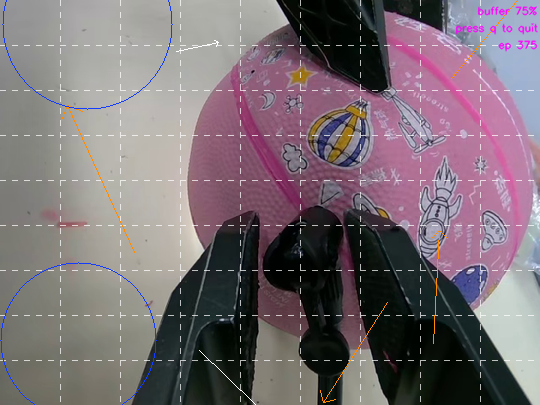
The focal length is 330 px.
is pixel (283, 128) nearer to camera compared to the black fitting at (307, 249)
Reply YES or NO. NO.
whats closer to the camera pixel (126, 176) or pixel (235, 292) Pixel (235, 292).
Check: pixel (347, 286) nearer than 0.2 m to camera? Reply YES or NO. YES.
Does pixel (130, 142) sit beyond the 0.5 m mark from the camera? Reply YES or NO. NO.
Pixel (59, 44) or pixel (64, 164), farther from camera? Pixel (59, 44).
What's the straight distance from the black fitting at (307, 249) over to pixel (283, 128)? About 0.050 m.
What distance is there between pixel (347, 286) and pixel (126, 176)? About 0.165 m.
